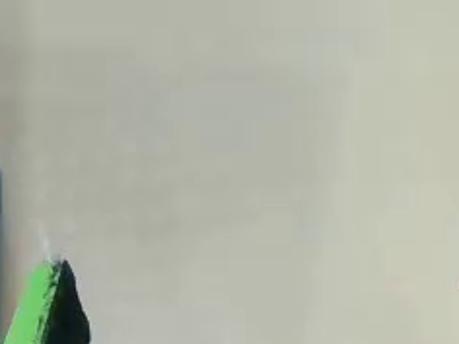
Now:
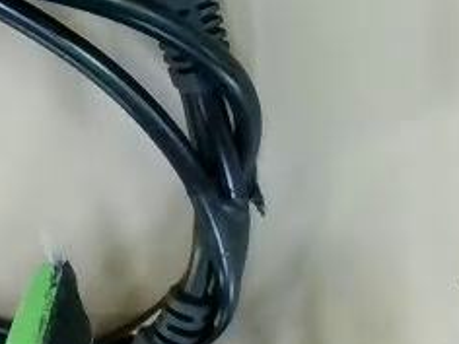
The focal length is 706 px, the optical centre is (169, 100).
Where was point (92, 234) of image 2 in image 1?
out of view
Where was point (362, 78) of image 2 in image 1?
out of view
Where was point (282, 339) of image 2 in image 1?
out of view
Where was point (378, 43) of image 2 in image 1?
out of view
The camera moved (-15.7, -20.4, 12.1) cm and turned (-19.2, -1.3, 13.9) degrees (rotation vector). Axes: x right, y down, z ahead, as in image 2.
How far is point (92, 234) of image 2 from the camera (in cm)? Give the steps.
In image 1: out of view, so can't triangulate
Depth by eye ≈ 19.6 cm
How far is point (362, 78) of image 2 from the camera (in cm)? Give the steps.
In image 1: out of view, so can't triangulate
Depth by eye ≈ 16.7 cm
